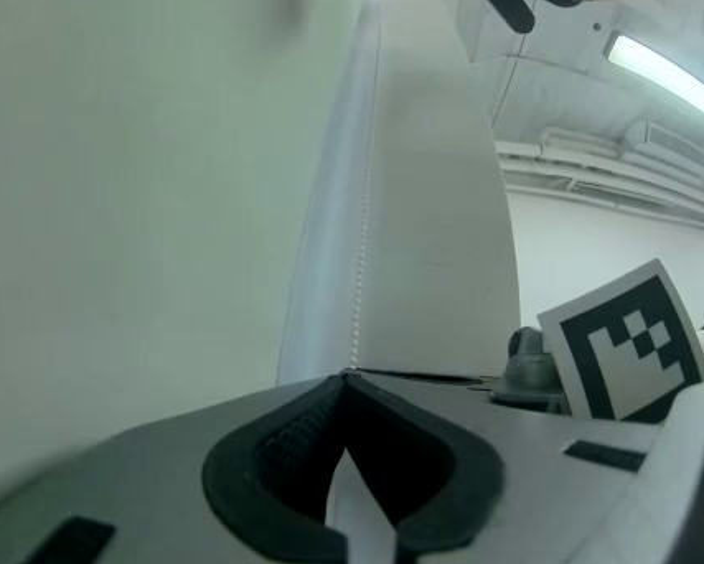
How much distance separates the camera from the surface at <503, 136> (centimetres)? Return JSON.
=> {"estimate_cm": 165}
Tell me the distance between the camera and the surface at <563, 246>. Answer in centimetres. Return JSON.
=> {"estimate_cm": 164}
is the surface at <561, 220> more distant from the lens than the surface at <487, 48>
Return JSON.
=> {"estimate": true}
